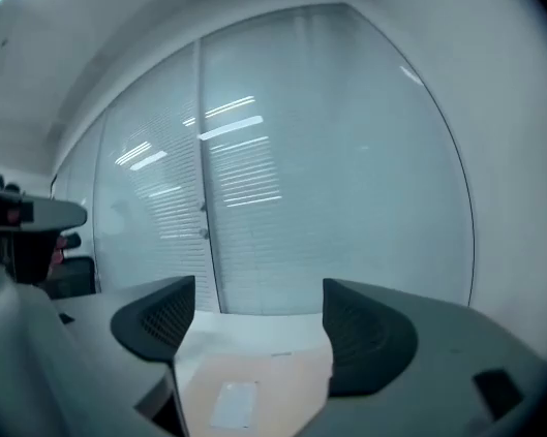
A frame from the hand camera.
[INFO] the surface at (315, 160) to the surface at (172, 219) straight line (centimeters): 66.8
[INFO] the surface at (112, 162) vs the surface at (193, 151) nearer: surface at (193, 151)
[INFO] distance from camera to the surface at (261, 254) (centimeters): 55.9
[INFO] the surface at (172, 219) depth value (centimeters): 63.6
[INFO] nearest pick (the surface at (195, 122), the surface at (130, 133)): surface at (195, 122)
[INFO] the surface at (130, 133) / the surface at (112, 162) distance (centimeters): 28.4
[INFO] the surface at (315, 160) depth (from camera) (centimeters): 53.5
